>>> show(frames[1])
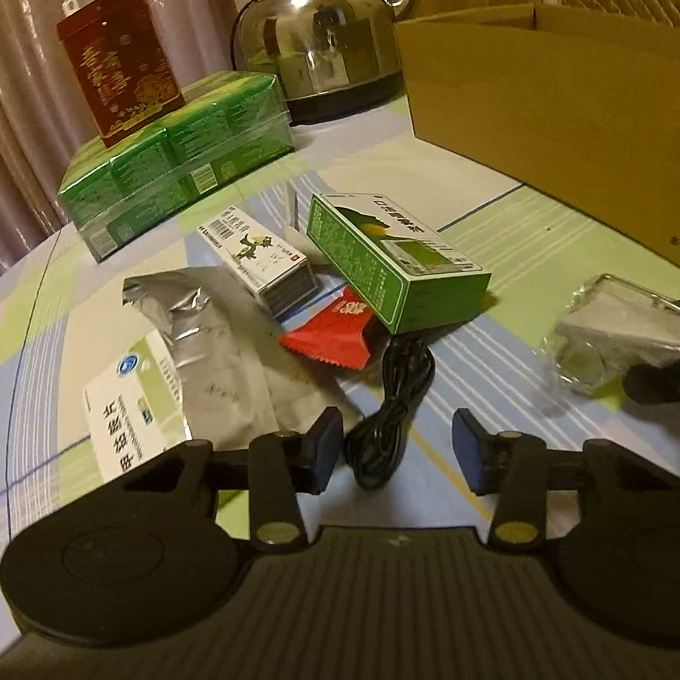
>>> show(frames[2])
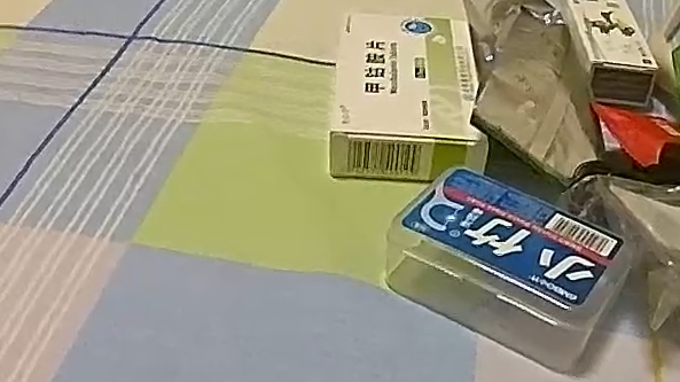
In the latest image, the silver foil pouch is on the right.
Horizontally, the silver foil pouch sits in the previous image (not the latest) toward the left.
